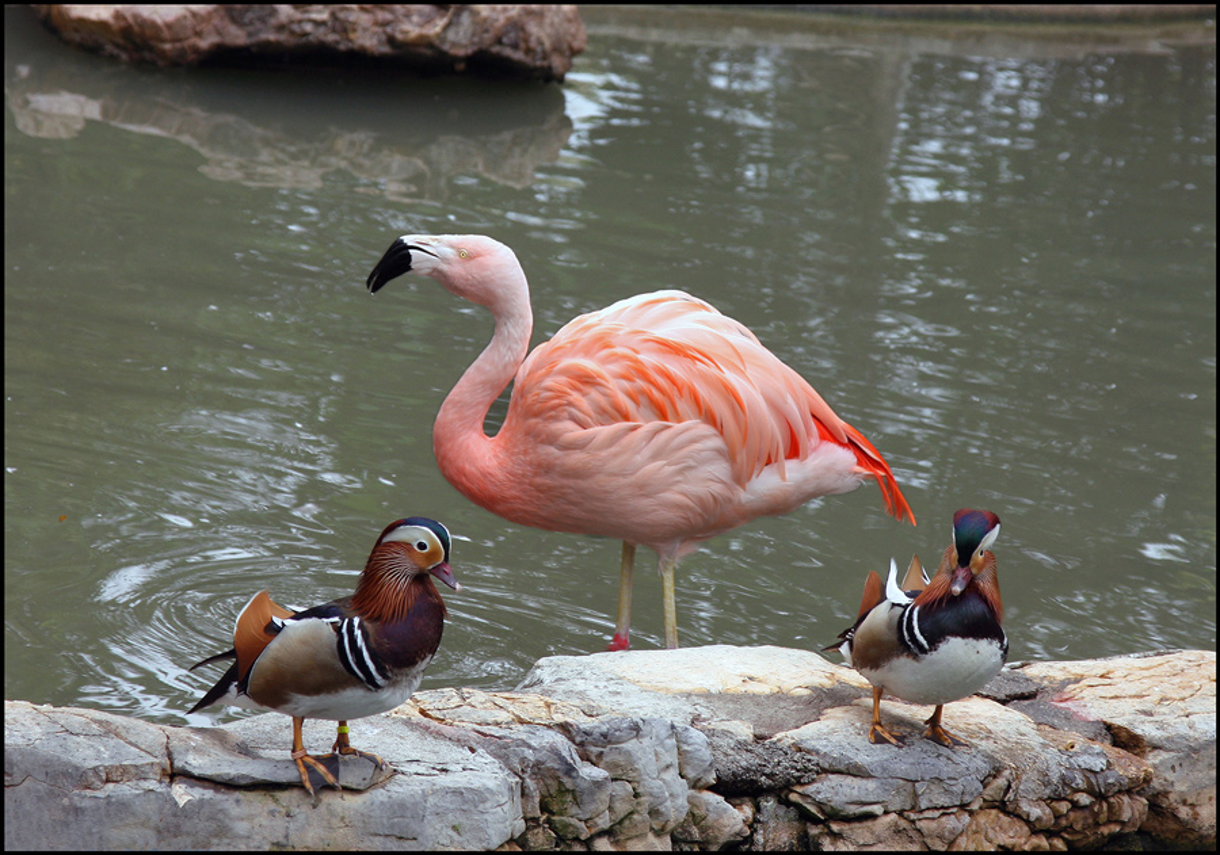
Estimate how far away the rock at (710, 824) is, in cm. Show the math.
Edge pixels: (688, 809), (749, 834)
Physical span ≈ 15.8 cm
Span in pixels = √((749 − 688)² + (834 − 809)²) = 66 px
Focal length ≈ 2530 px
Distance = focal length × physical span / span in pixels = 2530 × 15.8 / 66 = 605.7 cm
